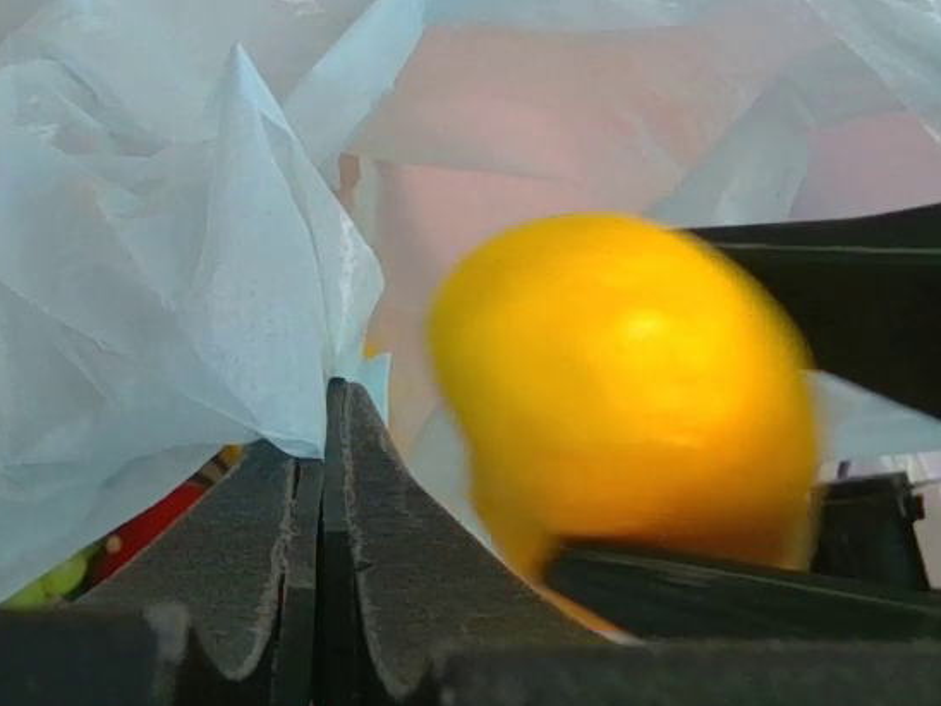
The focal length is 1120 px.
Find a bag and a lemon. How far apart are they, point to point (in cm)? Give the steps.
Bag: pixel (18, 236), depth ≈ 17.4 cm
Lemon: pixel (622, 356), depth ≈ 15.7 cm
Difference across the image ≈ 9.1 cm
Depth difference = 17.4 - 15.7 = 1.7 cm
Total distance = sqrt(difference across the image^2 + depth difference^2) = sqrt(9.1^2 + 1.7^2) = 9.3 cm
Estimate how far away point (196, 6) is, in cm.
24.9
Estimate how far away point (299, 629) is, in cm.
8.3
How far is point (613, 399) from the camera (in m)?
0.157
